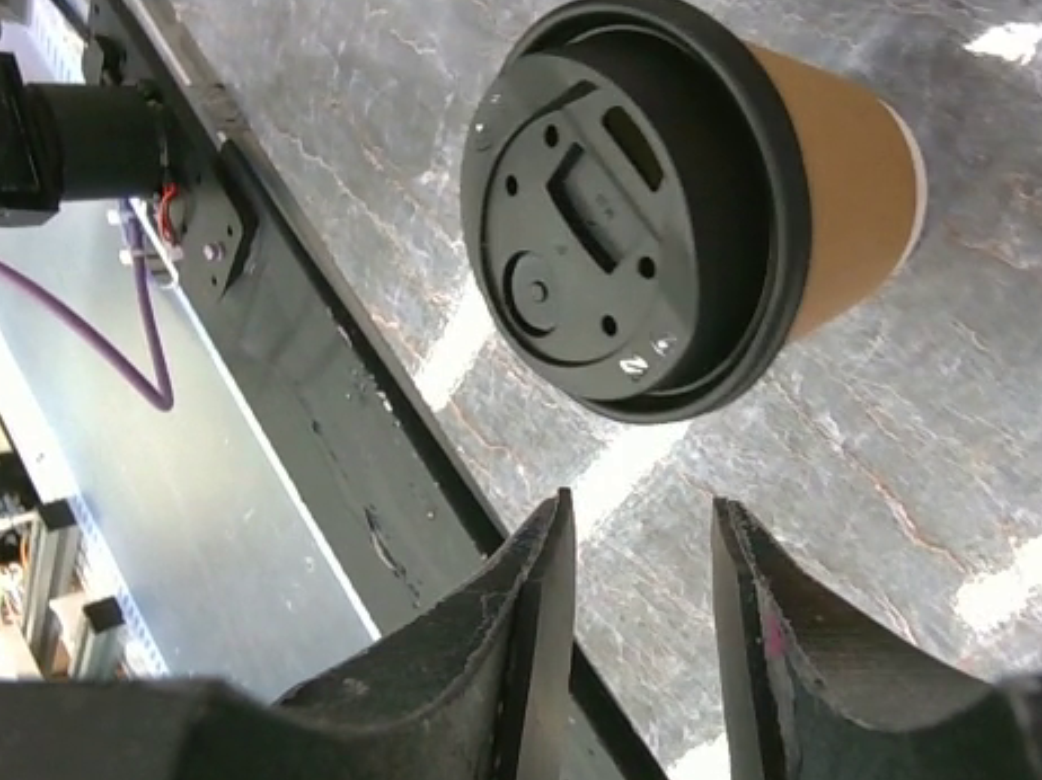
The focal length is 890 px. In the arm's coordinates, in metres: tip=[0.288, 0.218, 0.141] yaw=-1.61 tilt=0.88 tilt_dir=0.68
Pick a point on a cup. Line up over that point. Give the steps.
Cup: pixel (686, 197)
Going straight down, the gripper lands at: (935, 379)
Error right in the image ≈ -0.006 m
Error up in the image ≈ 0.053 m
Image right, in the arm's axes = (cos(yaw), sin(yaw)) = (cos(-1.61), sin(-1.61)) = (-0.039, -0.999)
Image up, in the arm's axes = (-sin(yaw), cos(yaw)) = (0.999, -0.039)
Move = error right × image right + error up × image up = -0.006 × (-0.039, -0.999) + 0.053 × (0.999, -0.039) = (0.053, 0.004) m
Goal = tip + move = (0.288, 0.218) + (0.053, 0.004) = (0.341, 0.222) m
Length of the move = √(0.053² + 0.004²) = 0.053 m
Lined up already (within 0.02 m)? 0.053 ≥ 0.02, so no
